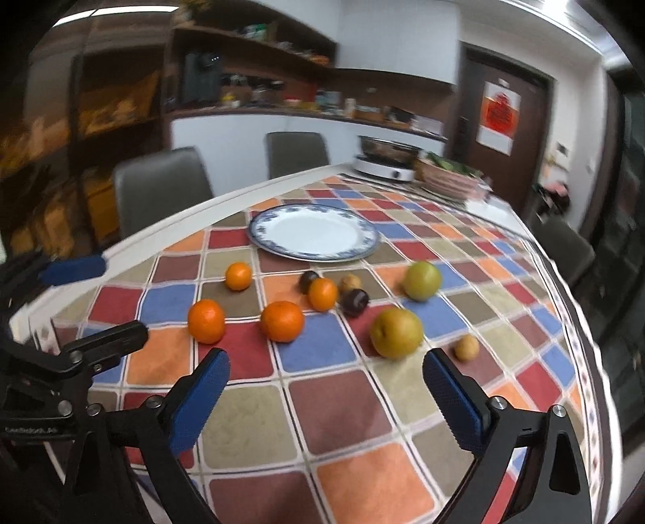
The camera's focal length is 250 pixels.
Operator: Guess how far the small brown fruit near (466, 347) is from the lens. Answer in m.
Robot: 0.215 m
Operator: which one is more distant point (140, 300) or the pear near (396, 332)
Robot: point (140, 300)
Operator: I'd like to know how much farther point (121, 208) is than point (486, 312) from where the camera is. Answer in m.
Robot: 0.293 m
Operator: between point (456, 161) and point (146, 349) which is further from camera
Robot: point (456, 161)
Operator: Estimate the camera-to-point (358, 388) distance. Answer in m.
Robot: 0.194 m
